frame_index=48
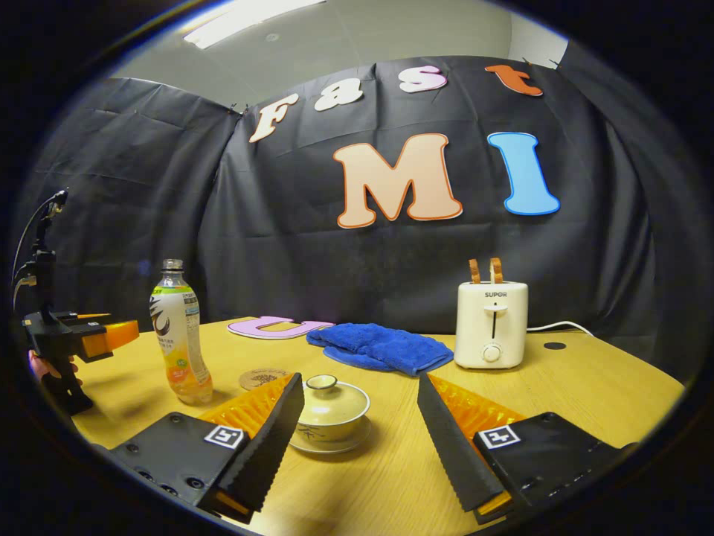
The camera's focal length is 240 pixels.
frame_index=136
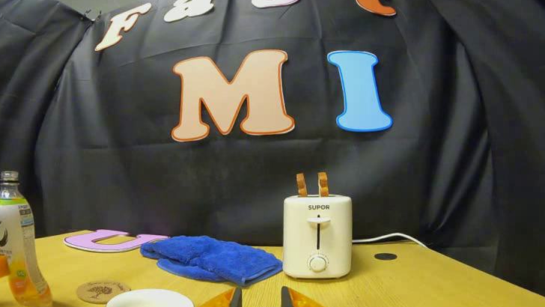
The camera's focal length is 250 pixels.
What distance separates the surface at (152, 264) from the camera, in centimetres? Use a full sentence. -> The distance between the lens and the surface at (152, 264) is 46.1 centimetres.
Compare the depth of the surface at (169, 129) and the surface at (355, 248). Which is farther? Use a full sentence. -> When the surface at (169, 129) and the surface at (355, 248) are compared by camera distance, the farther is the surface at (169, 129).
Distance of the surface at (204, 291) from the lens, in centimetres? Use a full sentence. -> Looking through the camera, the surface at (204, 291) is about 34.0 centimetres away.
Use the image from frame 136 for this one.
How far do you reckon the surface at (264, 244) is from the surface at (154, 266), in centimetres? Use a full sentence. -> The distance separating the surface at (264, 244) and the surface at (154, 266) is roughly 37.1 centimetres.
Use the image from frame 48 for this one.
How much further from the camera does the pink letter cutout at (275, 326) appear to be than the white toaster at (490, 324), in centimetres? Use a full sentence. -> The difference in camera distance, the pink letter cutout at (275, 326) minus the white toaster at (490, 324), is 44.0 centimetres.
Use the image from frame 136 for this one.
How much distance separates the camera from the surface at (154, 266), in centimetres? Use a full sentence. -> Looking through the camera, the surface at (154, 266) is about 44.6 centimetres away.
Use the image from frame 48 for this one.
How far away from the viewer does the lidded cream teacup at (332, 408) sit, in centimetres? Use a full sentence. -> Judging by eye, the lidded cream teacup at (332, 408) is 18.1 centimetres from the camera.
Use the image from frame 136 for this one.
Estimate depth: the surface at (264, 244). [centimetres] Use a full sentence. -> In camera coordinates, the surface at (264, 244) has a depth of 71.8 centimetres.
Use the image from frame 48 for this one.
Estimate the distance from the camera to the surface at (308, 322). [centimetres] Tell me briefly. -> The surface at (308, 322) is at a depth of 88.2 centimetres.
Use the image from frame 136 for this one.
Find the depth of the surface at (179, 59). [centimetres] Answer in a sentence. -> The camera's distance to the surface at (179, 59) comes out to 80.4 centimetres.
